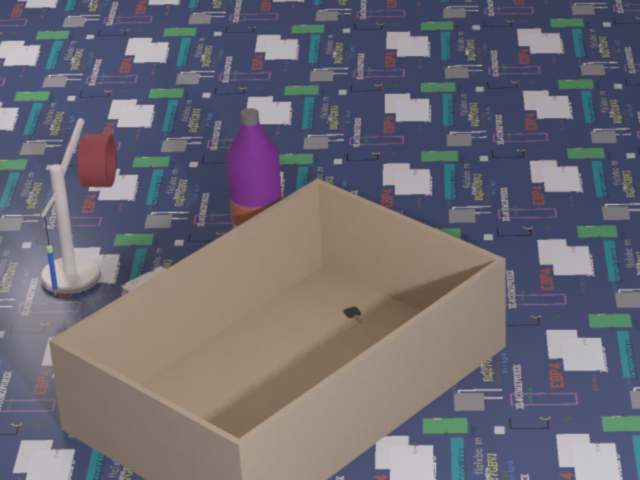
What's the camera's distance to the spot at pixel (191, 175) (m)? Roughly is fine. Answer: 3.7 m
Work out how far the spot at pixel (171, 33) is from the camera's viewpoint. Measure in m. Roughly is fine. Answer: 4.2 m
What's the spatial distance between the spot at pixel (141, 336) and the spot at pixel (191, 175) (m)? Roughly is fine. Answer: 0.6 m
Is the spot at pixel (335, 30) less than 5 m from the camera? Answer: yes
The spot at pixel (276, 149) — depth (m)? Roughly is fine. Answer: 3.3 m
Please give distance of the spot at pixel (331, 248) from the spot at pixel (276, 149). Measure in m. Roughly is fine. Answer: 0.2 m
